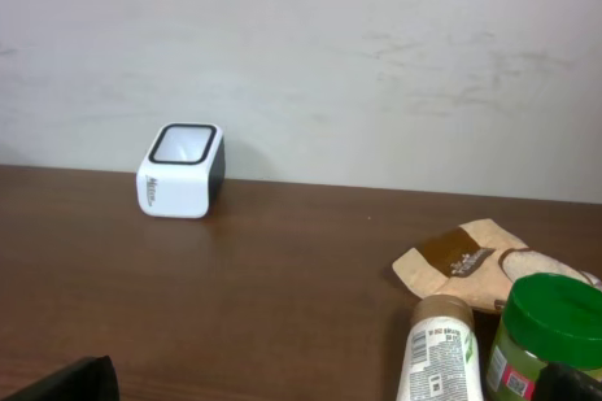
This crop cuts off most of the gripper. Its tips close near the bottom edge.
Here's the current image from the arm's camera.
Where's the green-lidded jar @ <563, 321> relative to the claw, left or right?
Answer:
Right.
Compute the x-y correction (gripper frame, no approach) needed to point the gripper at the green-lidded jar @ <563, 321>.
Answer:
14.8 centimetres to the right and 8.4 centimetres down.
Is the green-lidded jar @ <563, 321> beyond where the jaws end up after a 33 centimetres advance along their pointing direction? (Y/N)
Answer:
N.
